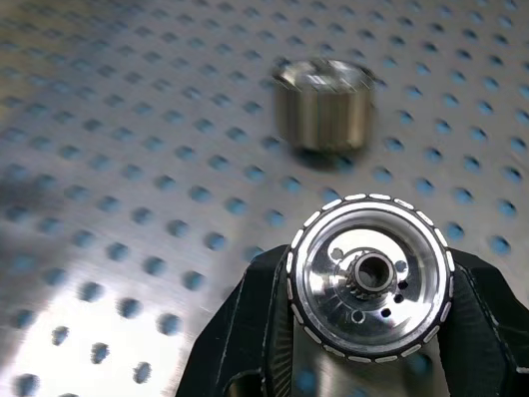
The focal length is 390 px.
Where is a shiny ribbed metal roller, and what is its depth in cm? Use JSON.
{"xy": [371, 266], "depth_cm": 8.7}
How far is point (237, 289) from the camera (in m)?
0.08
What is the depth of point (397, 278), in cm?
8.9
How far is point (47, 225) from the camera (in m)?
0.14
